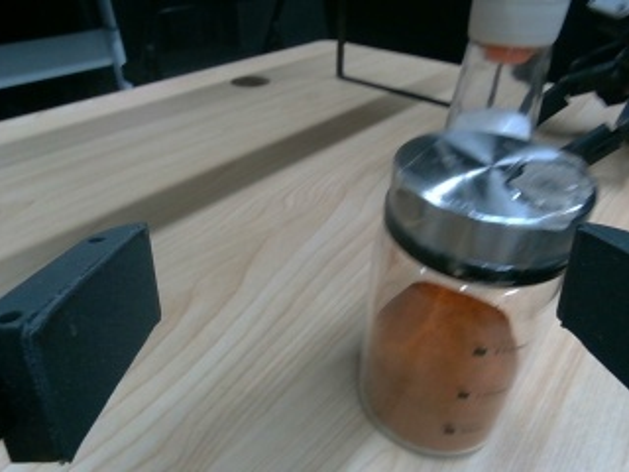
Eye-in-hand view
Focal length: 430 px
| the orange jar at [455, 345] → pixel [350, 122] length (millimeters) | 376 |
| far object pixel [32, 140] vs the orange jar at [455, 345] | pixel [32, 140] |
| distance camera to pixel [337, 174] (millimeters) | 381 |
| farther object (pixel [327, 398] | pixel [350, 122]) | pixel [350, 122] |
